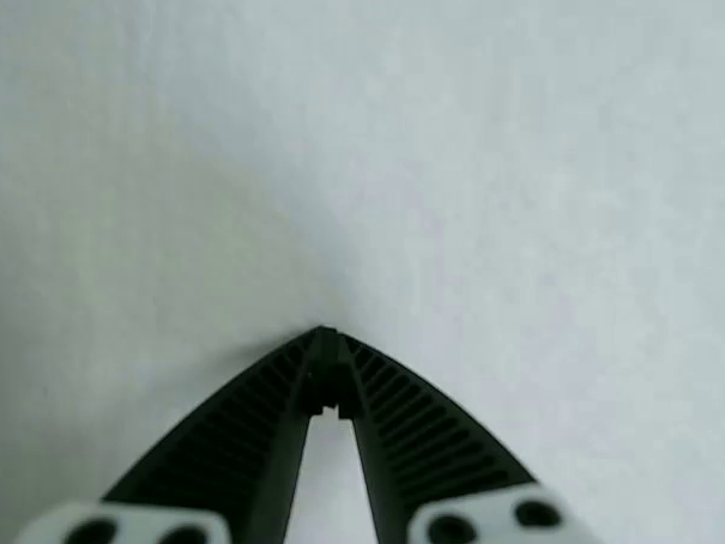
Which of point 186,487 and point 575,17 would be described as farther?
point 575,17

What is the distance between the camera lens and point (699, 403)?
13.4 centimetres

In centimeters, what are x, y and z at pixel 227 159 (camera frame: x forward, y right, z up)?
(11.9, -3.0, 2.5)

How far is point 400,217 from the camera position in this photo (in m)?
0.123

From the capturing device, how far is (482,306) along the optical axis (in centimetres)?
12.7

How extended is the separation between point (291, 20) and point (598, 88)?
0.224 feet

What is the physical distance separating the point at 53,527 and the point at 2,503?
83mm

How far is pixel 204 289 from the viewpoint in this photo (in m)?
0.124

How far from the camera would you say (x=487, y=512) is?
0.243ft

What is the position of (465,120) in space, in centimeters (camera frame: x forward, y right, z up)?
(11.9, 2.3, 3.3)

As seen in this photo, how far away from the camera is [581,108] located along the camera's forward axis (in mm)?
120

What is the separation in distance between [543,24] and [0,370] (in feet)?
0.474

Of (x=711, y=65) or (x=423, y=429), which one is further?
(x=711, y=65)

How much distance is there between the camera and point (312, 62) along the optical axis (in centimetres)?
11.6

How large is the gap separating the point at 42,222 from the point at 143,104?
34 mm

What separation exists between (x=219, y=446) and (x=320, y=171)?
61 millimetres

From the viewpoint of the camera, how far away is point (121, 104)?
116 mm

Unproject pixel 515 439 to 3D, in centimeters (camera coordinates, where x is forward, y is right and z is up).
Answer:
(13.4, 3.8, -4.1)

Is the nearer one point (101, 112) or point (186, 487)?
point (186, 487)

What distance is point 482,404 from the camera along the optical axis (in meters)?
0.132

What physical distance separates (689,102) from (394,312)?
0.081 metres
